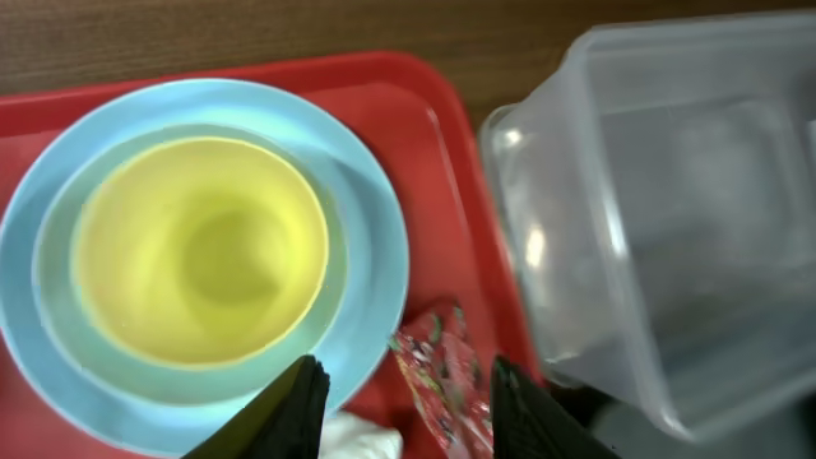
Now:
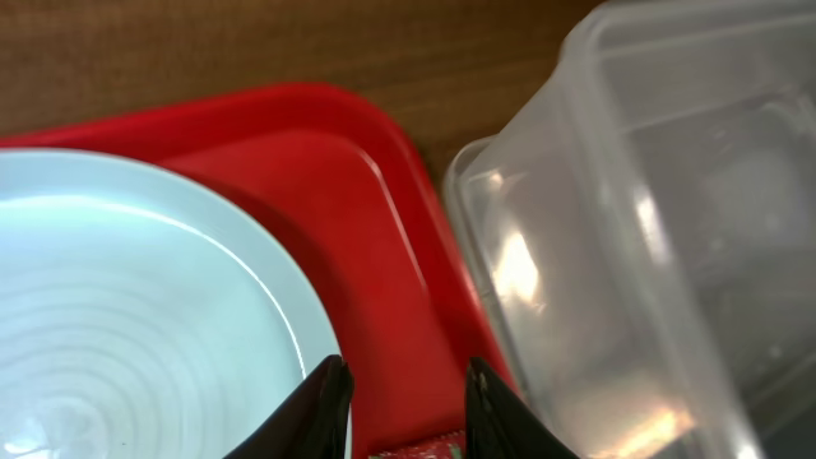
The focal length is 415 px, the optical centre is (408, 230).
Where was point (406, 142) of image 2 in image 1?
[458, 101]
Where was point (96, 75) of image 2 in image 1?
[254, 32]
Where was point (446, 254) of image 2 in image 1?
[477, 182]
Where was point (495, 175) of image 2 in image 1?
[516, 131]
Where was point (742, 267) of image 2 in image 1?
[693, 225]
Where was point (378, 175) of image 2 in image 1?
[435, 122]
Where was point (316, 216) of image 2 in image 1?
[392, 145]
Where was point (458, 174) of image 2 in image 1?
[490, 127]
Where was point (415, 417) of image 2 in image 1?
[443, 286]
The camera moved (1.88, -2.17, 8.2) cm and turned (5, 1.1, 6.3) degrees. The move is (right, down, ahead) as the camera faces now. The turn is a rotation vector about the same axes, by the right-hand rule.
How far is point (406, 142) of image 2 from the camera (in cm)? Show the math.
In image 1: (458, 101)
Lens distortion: small
Without the rotation = (458, 101) rotated by (-5, -1.1, -6.3) degrees = (437, 136)
Shift in x = 437 - 406 = 31 px
Pixels from centre = 437 - 408 = 29 px
Depth = (focal length * move right - pixels from centre * move ahead) / shift = (415 * 1.88 - 29 * 8.2) / 31 = (780.2 - 237.8) / 31 = 542.4 / 31 = 17.5 cm
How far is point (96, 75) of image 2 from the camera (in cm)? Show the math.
In image 1: (254, 32)
Lens distortion: small
Without the rotation = (254, 32) rotated by (-5, -1.1, -6.3) degrees = (232, 91)
Shift in x = 232 - 96 = 136 px
Pixels from centre = 232 - 408 = -176 px
Depth = (focal length * move right - pixels from centre * move ahead) / shift = (415 * 1.88 - (-176) * 8.2) / 136 = (780.2 - (-1443.2)) / 136 = 2223.4 / 136 = 16.3 cm
